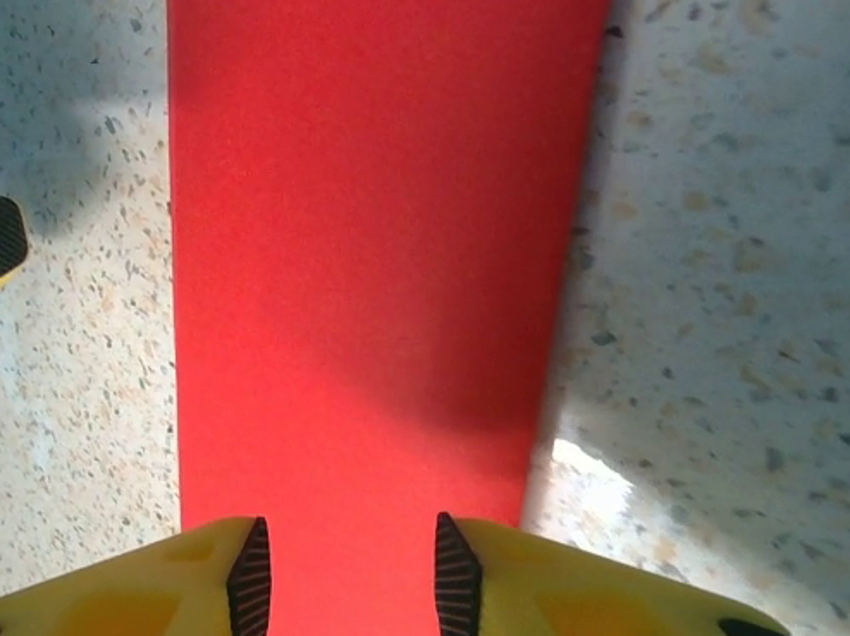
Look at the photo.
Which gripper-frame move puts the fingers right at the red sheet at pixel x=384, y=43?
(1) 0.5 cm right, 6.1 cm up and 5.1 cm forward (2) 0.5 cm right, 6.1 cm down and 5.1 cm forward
(1)
